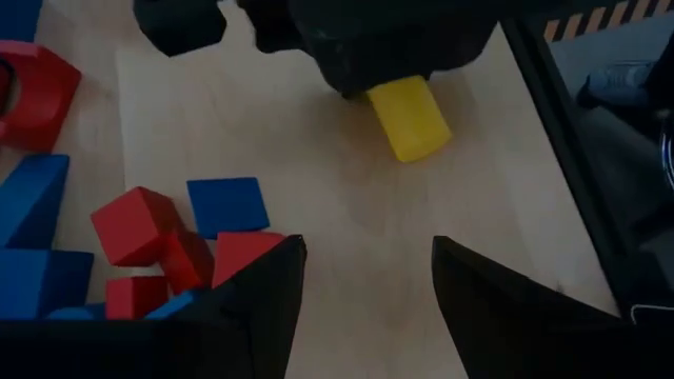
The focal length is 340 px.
(1) Is there more horizontal room between the blue cube at (x=228, y=203) and the left edge of the photo than between it and the right edge?
(A) yes
(B) no
Solution: (B) no
(2) Cropping slivers off the image's lower edge, which object is lost sooner, the long red block at (x=242, y=246) or the yellow block at (x=403, y=101)?
(A) the long red block
(B) the yellow block
Solution: (A) the long red block
(3) If a scanner read this picture from top to bottom, which of the long red block at (x=242, y=246) or the yellow block at (x=403, y=101) would get scanned first?
(A) the yellow block
(B) the long red block
Solution: (A) the yellow block
(4) To extend this photo's scene beyond the blue cube at (x=228, y=203), continuing away from the gripper, should I add canvas on the left or right edge?
(A) right
(B) left
Solution: (B) left
(5) Suppose the long red block at (x=242, y=246) was the goal and the gripper had been traveling to the left as the camera sees it. Has it stopped short or overshot?
(A) overshot
(B) stopped short
Solution: (B) stopped short
(6) To keep clear of the long red block at (x=242, y=246), should the operator jog the gripper to the right or left, as seen in the camera image?
(A) right
(B) left
Solution: (A) right
